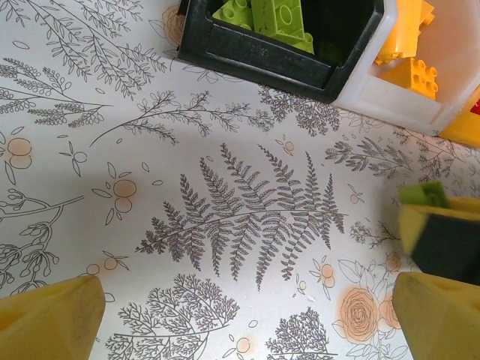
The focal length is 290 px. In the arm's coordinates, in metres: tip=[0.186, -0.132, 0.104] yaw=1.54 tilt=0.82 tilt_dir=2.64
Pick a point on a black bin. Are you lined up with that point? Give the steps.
Black bin: pixel (247, 56)
Where the gripper would land, going straight down: (179, 274)
Gap right in the image ≈ 0.029 m
Gap up in the image ≈ 0.135 m
Image right, in the arm's axes = (cos(yaw), sin(yaw)) = (cos(1.54), sin(1.54)) = (0.031, 1.000)
Image up, in the arm's axes = (-sin(yaw), cos(yaw)) = (-1.000, 0.031)
Move = gap right × image right + gap up × image up = 0.029 × (0.031, 1.000) + 0.135 × (-1.000, 0.031) = (-0.134, 0.033) m
New position = tip + move = (0.186, -0.132) + (-0.134, 0.033) = (0.052, -0.099) m
Length of the move = √((-0.134)² + 0.033²) = 0.138 m
Lined up (within 0.02 m)? 0.138 ≥ 0.02, so no
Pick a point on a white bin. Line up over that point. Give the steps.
White bin: pixel (390, 97)
Where the gripper would land, going straight down: (179, 274)
Gap right in the image ≈ 0.151 m
Gap up in the image ≈ 0.131 m
Image right, in the arm's axes = (cos(yaw), sin(yaw)) = (cos(1.54), sin(1.54)) = (0.031, 1.000)
Image up, in the arm's axes = (-sin(yaw), cos(yaw)) = (-1.000, 0.031)
Move = gap right × image right + gap up × image up = 0.151 × (0.031, 1.000) + 0.131 × (-1.000, 0.031) = (-0.126, 0.155) m
New position = tip + move = (0.186, -0.132) + (-0.126, 0.155) = (0.060, 0.023) m
Length of the move = √((-0.126)² + 0.155²) = 0.200 m
Lined up to begin with (within 0.02 m)? 0.200 ≥ 0.02, so no
